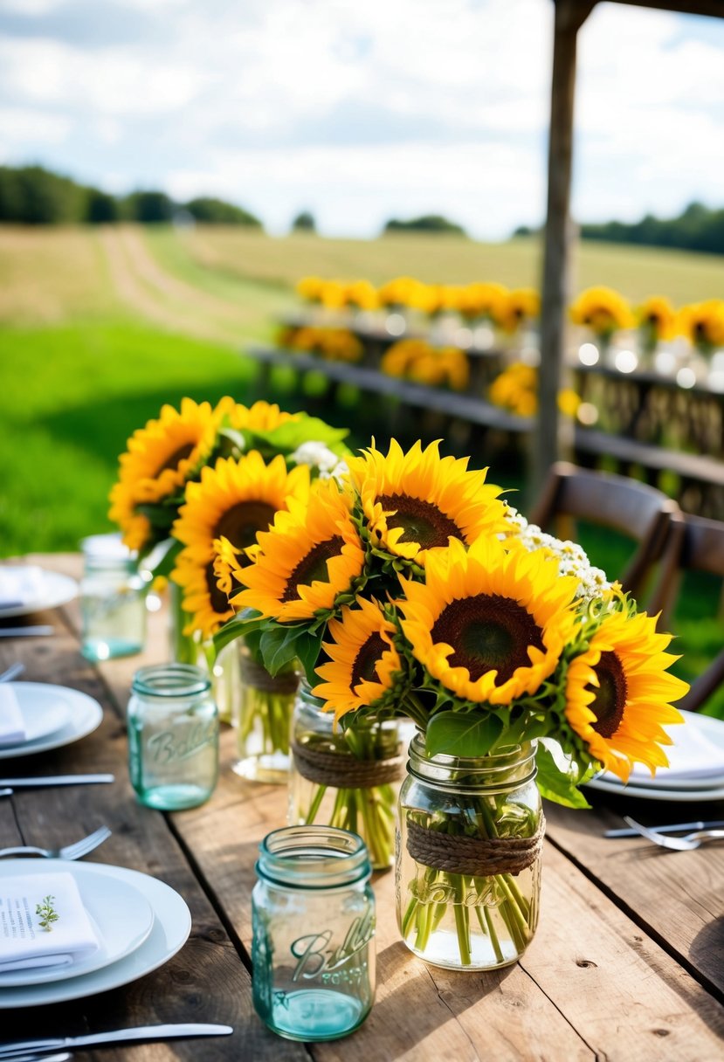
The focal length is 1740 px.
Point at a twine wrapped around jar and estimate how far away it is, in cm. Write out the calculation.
Location: (473, 851)
Edge pixels: (408, 849), (540, 854)
Apparent size = √((540 - 408)² + (854 - 849)²) = 132 px
Real size ≈ 8.0 cm
Distance = focal length · real size / apparent size = 1740 · 8.0 / 132 = 105.5 cm
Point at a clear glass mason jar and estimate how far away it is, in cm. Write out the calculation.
Location: (469, 857)
Edge pixels: (465, 968), (472, 757)
Apparent size = √((472 - 465)² + (968 - 757)²) = 211 px
Real size ≈ 13.0 cm
Distance = focal length · real size / apparent size = 1740 · 13.0 / 211 = 107.2 cm
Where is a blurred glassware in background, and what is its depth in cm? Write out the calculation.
Location: (111, 599)
Edge pixels: (107, 534), (114, 655)
Apparent size = √((114 - 107)² + (655 - 534)²) = 121 px
Real size ≈ 11.8 cm
Distance = focal length · real size / apparent size = 1740 · 11.8 / 121 = 169.7 cm
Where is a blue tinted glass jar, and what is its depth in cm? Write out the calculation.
Location: (313, 933)
Edge pixels: (313, 826), (313, 1041)
Apparent size = 1041 - 826 = 215 px
Real size ≈ 12.5 cm
Distance = focal length · real size / apparent size = 1740 · 12.5 / 215 = 101.2 cm
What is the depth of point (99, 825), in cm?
129.1
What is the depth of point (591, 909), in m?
1.188
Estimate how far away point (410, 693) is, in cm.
104.1
